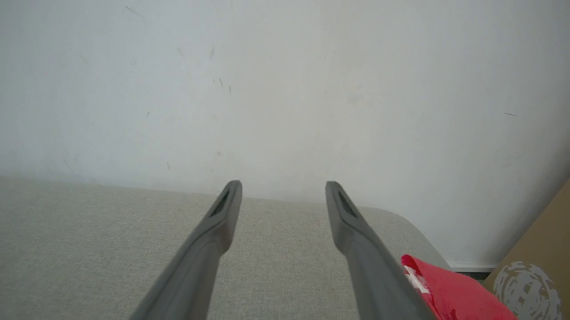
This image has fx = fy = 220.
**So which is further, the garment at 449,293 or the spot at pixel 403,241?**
The spot at pixel 403,241.

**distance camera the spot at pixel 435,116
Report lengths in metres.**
Approx. 0.479 m.

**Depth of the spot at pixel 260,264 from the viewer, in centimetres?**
Approx. 29.2 cm.

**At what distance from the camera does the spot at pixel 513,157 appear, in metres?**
Approx. 0.522 m.

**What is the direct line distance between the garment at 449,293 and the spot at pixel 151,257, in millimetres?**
Approx. 373 mm.

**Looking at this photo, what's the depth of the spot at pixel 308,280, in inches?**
Approx. 11.0 in.

